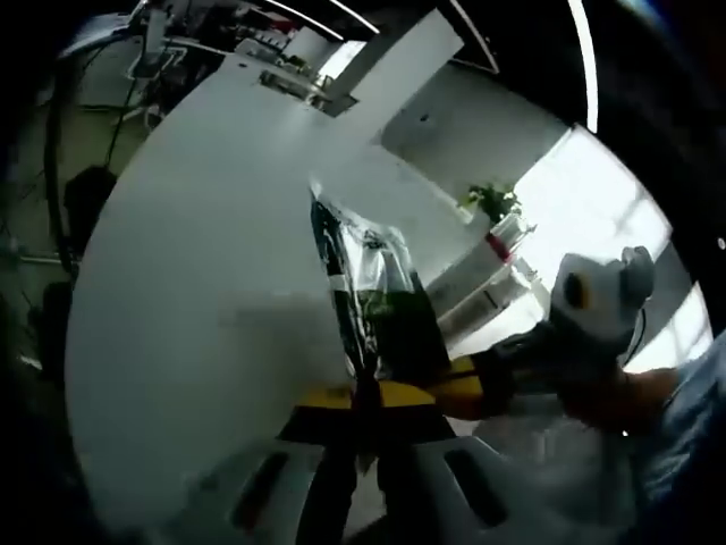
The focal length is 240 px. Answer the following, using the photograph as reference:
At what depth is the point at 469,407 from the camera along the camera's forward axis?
121 millimetres

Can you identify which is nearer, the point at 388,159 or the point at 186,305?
the point at 186,305

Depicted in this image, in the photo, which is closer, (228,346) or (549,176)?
(228,346)

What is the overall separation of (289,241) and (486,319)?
0.743 ft

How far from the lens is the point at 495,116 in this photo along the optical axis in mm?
2275

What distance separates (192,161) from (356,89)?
282.0 centimetres

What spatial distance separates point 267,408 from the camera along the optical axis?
0.374 ft

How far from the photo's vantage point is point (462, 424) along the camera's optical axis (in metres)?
0.20

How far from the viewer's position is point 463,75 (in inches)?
96.80

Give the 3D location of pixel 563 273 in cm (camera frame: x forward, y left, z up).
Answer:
(13.2, -14.3, -0.1)

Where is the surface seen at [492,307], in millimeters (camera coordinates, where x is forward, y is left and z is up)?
(236, -137, -38)

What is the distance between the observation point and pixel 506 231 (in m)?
0.23

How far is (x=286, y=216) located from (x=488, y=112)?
10.927ft

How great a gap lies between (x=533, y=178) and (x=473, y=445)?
9.628ft

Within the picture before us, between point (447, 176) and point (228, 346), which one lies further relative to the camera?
point (447, 176)

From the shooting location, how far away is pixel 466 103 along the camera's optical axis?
2496 millimetres

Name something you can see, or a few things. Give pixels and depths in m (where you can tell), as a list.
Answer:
- pack [374,284]
- potted plant [491,202]: 1.129 m

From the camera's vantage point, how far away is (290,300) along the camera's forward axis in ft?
0.59
